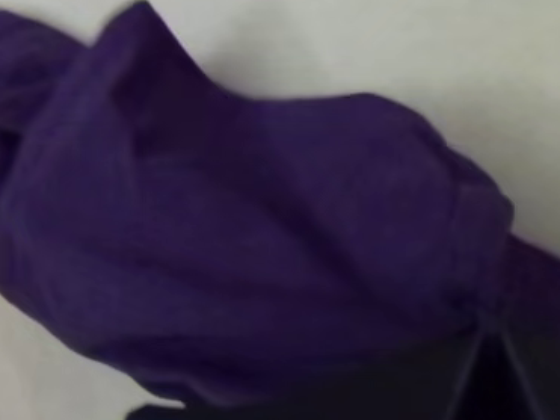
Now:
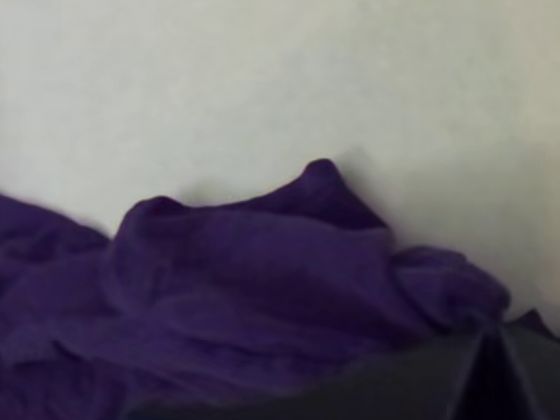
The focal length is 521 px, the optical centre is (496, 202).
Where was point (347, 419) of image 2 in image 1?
on the gripper
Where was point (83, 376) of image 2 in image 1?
[209, 205]
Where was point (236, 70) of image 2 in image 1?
out of view
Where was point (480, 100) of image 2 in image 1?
out of view
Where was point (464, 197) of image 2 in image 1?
out of view
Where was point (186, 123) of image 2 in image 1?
out of view
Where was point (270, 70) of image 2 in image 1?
out of view
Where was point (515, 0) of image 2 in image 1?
out of view
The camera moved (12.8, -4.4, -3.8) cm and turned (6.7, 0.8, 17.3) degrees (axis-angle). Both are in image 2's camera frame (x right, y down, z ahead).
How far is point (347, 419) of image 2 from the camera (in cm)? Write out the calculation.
Match in image 1: it moves with the camera, so can't triangulate
Estimated depth ≈ 5.0 cm
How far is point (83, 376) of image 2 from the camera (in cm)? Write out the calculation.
Match in image 1: (209, 205)
Lens distortion: too large to triangulate
Estimated depth ≈ 21.0 cm
